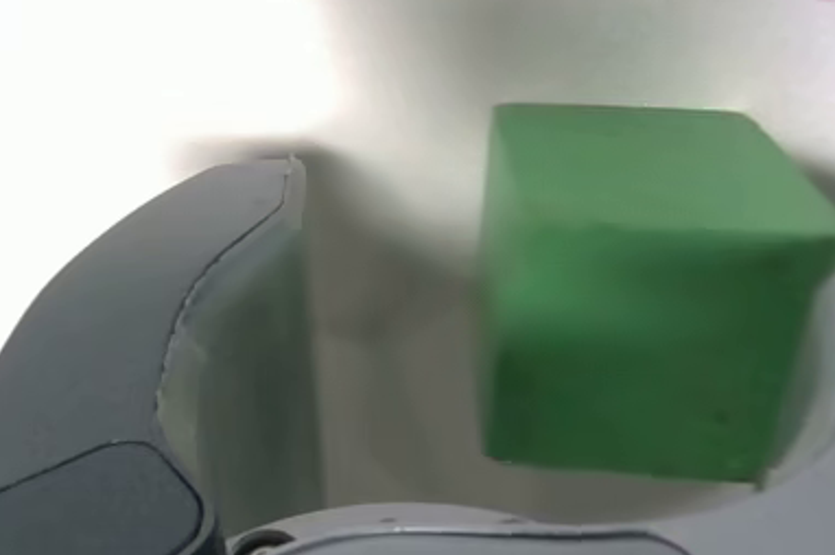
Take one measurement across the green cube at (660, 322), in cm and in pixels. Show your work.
Actual size ≈ 5.6 cm
Edge pixels: (648, 478), (677, 109)
Size in pixels = √((677 - 648)² + (478 - 109)²) = 370 px
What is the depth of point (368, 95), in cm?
14.1
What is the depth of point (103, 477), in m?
0.073
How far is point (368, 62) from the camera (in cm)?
13.8
